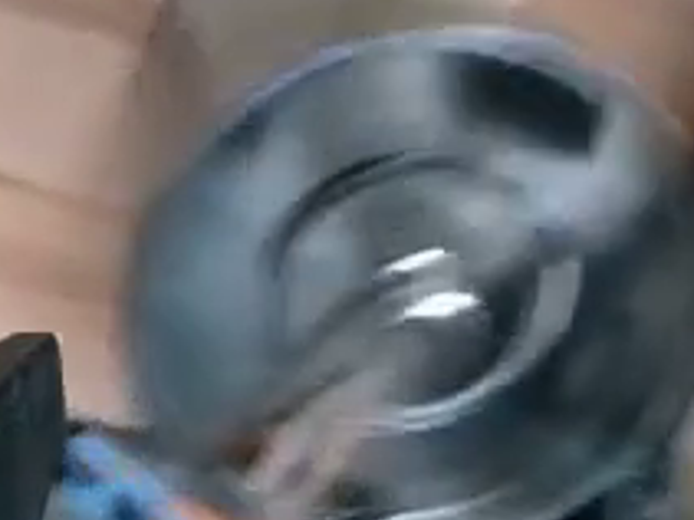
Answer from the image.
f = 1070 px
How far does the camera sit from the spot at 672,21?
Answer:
Approximately 222 millimeters.
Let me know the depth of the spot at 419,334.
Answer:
Approximately 140 millimeters.
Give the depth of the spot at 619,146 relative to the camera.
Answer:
Approximately 131 millimeters.
